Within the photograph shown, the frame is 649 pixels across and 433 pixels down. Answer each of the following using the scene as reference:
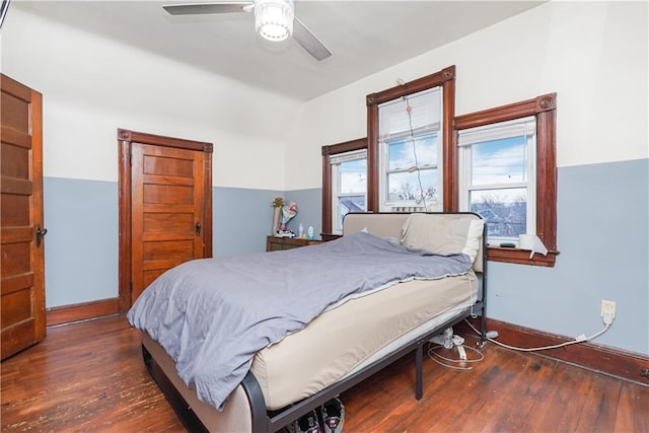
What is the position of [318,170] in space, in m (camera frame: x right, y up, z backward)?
(-0.08, 0.63, -4.14)

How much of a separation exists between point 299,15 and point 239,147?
220cm

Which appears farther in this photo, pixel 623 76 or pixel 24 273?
pixel 24 273

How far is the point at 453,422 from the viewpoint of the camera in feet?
5.09

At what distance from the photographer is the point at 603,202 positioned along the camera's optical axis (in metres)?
2.04

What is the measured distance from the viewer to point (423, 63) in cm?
301

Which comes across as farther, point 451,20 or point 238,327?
point 451,20

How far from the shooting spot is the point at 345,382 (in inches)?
52.2

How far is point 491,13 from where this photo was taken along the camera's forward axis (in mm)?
2408

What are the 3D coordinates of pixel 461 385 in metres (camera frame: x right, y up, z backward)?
(0.85, -1.05, -1.88)

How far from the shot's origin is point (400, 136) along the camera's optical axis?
3.23 metres

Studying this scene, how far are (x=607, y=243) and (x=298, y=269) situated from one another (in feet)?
6.77

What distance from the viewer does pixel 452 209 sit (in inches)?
110

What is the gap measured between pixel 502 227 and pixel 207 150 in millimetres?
3436

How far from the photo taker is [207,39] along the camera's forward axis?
271 cm

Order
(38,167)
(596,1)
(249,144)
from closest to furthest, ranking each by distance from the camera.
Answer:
(596,1) → (38,167) → (249,144)

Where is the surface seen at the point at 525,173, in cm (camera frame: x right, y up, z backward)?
(162, 34, -244)

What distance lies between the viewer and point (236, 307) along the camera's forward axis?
1219 mm

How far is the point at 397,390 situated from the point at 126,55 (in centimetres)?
361

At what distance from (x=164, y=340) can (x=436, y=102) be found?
9.59 ft

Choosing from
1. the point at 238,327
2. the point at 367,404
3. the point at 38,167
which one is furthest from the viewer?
the point at 38,167

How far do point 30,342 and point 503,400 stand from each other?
342 centimetres
